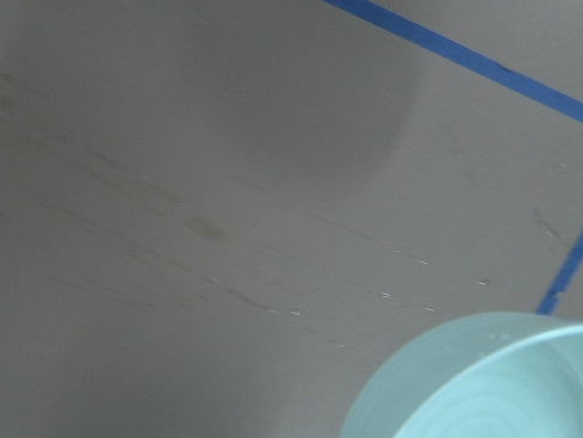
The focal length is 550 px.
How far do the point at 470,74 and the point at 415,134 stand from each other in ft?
0.149

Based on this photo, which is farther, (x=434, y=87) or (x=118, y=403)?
(x=118, y=403)

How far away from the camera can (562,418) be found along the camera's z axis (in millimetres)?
193

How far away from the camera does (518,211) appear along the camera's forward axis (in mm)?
336

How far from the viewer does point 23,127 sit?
1.062 ft

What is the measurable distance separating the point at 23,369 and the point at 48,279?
0.214ft

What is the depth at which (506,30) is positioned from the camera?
12.35 inches

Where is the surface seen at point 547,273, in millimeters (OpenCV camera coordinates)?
(161, 34, 345)

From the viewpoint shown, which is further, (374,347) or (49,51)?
(374,347)

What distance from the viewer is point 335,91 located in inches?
12.64

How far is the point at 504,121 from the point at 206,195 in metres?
0.182

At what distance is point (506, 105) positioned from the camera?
0.323 meters

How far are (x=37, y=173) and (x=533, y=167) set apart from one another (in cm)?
29.5

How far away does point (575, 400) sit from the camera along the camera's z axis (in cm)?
19.3

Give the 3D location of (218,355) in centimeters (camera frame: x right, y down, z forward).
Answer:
(-4.7, 8.8, 35.8)

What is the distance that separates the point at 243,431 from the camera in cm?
37.1

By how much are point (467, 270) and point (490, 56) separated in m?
0.129

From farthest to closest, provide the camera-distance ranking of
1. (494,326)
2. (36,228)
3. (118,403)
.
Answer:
(118,403) > (36,228) > (494,326)

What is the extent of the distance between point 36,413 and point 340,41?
1.006ft

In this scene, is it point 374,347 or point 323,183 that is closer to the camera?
point 323,183

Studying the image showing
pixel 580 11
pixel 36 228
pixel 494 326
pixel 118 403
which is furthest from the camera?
pixel 118 403

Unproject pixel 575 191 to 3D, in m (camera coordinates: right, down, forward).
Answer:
(0.172, -0.017, 0.333)

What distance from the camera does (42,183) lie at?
331mm
